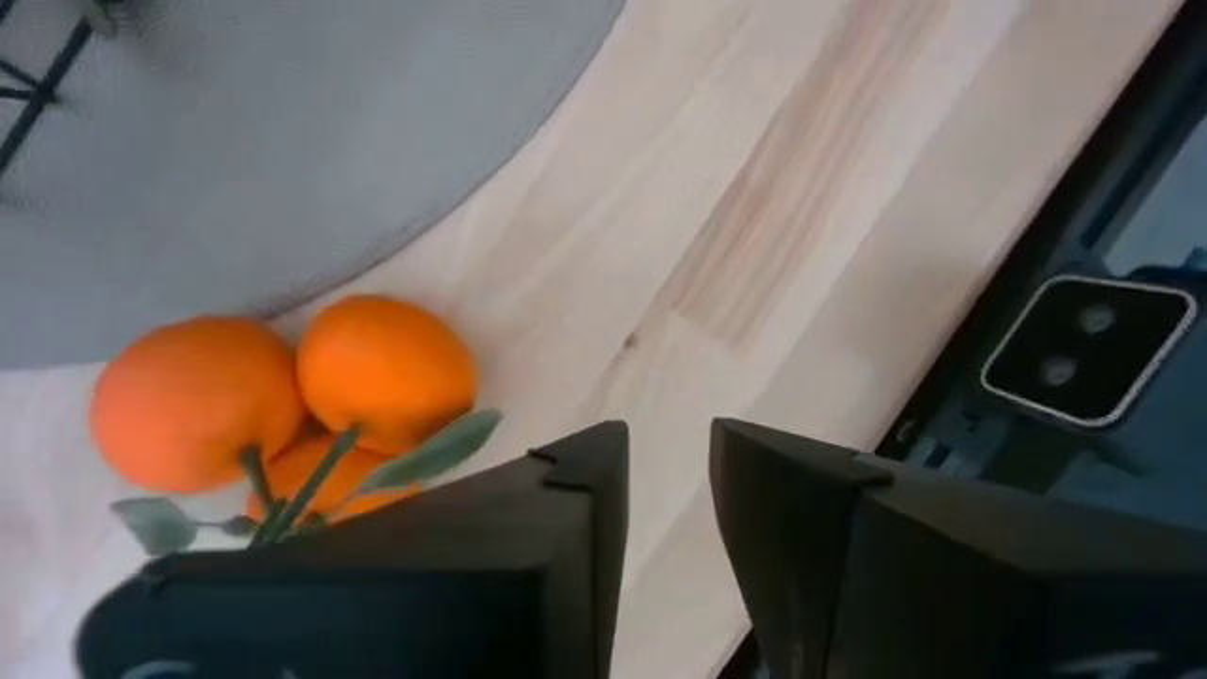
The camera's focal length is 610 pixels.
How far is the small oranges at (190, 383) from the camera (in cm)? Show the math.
Real size ≈ 4.0 cm
Endpoints: (177, 322), (214, 490)
Apparent size = √((214 - 177)² + (490 - 322)²) = 172 px
Distance from the camera = focal length · real size / apparent size = 610 · 4.0 / 172 = 14.2 cm
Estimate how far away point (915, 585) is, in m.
0.051
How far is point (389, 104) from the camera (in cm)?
16.3
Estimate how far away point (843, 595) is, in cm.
6.2
